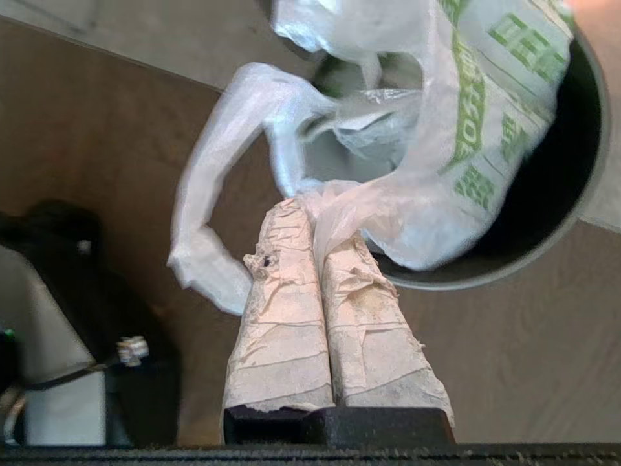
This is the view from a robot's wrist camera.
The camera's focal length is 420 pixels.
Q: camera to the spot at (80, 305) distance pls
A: ~44.1 cm
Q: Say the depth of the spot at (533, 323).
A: ~58.1 cm
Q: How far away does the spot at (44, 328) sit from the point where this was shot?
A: ~42.3 cm
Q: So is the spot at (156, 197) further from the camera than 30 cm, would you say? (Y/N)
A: Y
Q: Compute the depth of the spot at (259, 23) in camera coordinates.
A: ~59.7 cm
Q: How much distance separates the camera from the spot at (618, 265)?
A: ~55.6 cm
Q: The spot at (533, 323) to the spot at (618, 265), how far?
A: ~12.2 cm
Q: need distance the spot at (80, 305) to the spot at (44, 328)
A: ~4.2 cm
